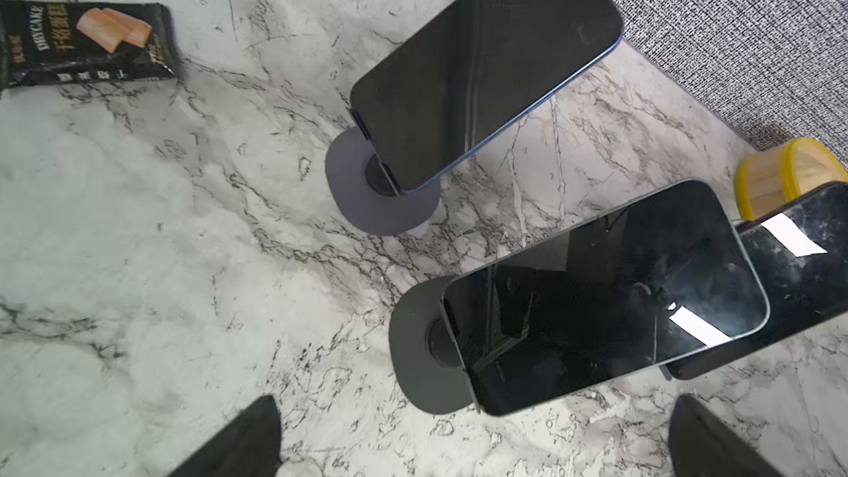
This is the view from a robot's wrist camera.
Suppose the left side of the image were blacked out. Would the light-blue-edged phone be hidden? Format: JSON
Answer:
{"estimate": "no"}
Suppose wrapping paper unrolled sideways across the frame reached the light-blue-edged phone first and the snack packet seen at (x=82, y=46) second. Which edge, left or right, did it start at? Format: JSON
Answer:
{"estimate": "right"}
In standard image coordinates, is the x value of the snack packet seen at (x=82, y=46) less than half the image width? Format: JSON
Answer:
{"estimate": "yes"}
